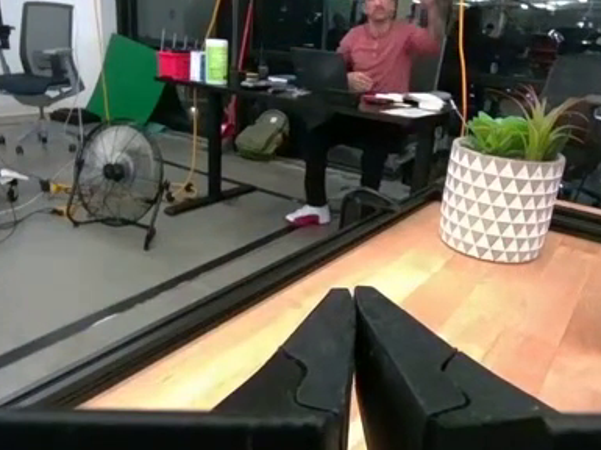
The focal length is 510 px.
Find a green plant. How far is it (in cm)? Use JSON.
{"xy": [529, 136], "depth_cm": 58.1}
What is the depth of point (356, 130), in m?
2.311
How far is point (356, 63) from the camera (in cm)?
235.1
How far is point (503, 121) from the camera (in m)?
0.614
